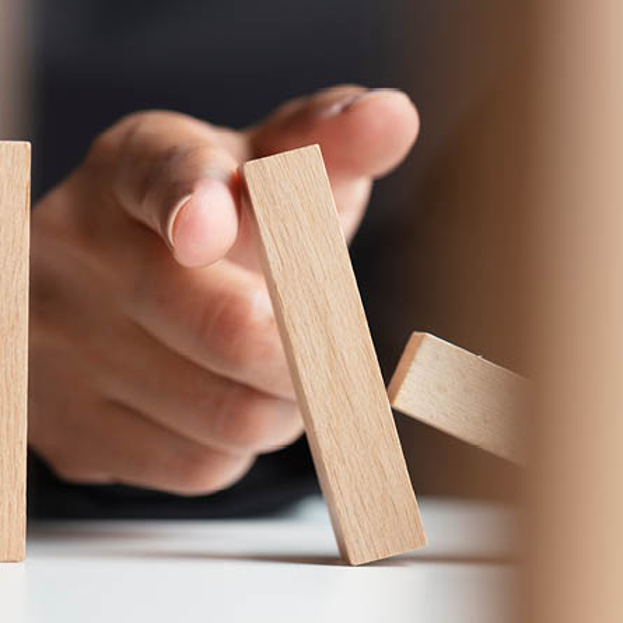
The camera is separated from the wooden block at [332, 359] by 306 millimetres.
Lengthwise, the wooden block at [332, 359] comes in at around 74 millimetres.
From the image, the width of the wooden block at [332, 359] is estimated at 15 millimetres.
